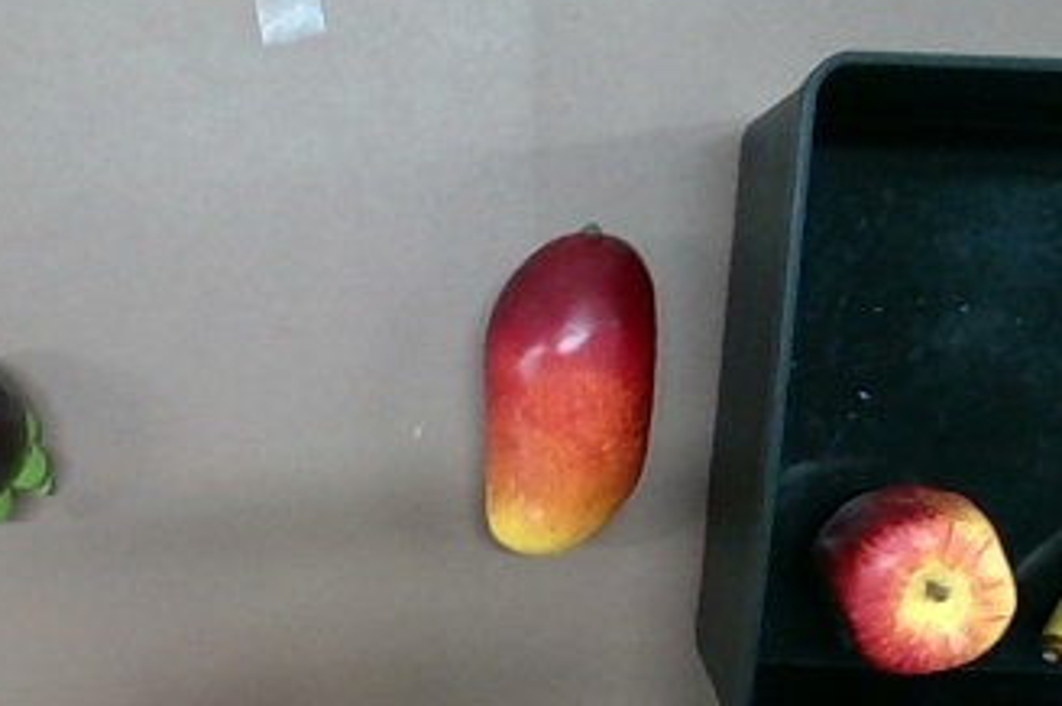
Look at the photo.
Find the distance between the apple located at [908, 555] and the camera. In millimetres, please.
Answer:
It's 452 millimetres away.
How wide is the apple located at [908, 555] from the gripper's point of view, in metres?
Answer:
0.061 metres, roughly.
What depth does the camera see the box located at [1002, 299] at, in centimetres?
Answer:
Maybe 49.0 centimetres.
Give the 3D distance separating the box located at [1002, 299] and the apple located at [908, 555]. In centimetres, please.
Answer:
Best guess: 12.0 centimetres.
